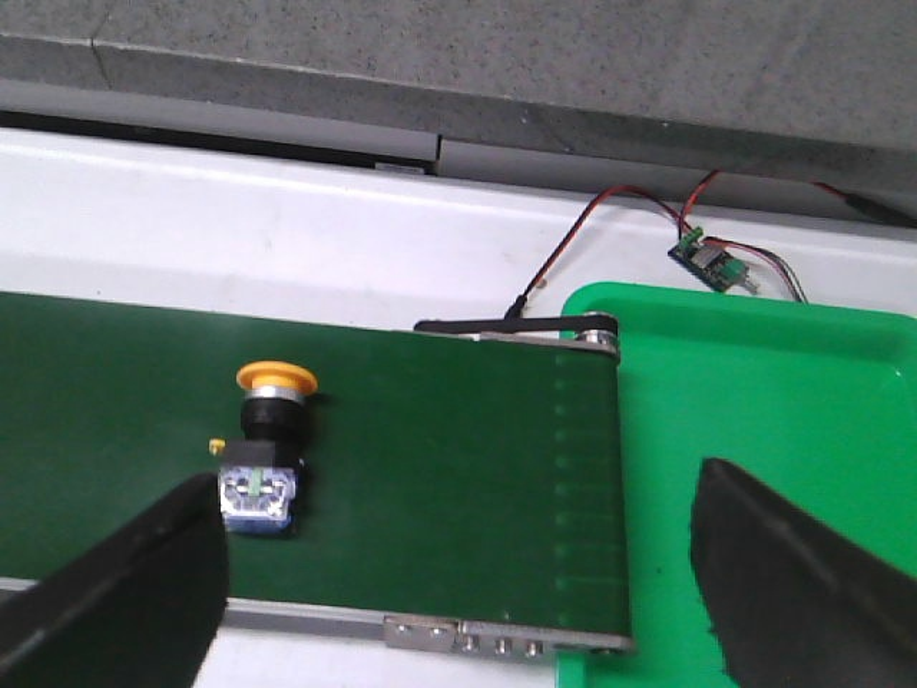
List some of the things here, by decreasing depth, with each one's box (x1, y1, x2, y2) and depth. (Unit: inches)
- small green circuit board: [668, 228, 748, 292]; 19.8 in
- green plastic tray: [557, 284, 917, 688]; 18.0 in
- small green circuit board: [0, 294, 630, 651]; 13.6 in

